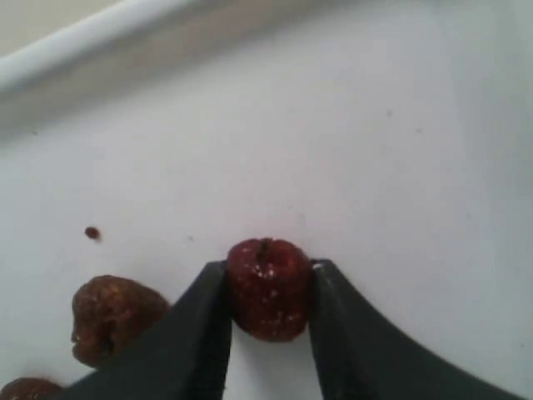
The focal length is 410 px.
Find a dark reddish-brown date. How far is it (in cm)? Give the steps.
Pixel: (269, 271)
Opposite edges: (269, 238), (269, 341)
Size in the image = 341 - 238 = 103 px
Real size: about 2.7 cm
Depth = focal length * real size / size in the image = 410 * 2.7 / 103 = 10.7 cm
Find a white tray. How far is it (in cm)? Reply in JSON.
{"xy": [358, 131], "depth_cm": 10.7}
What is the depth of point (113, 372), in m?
0.066
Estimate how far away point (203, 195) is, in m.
0.120
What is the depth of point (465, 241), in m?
0.112
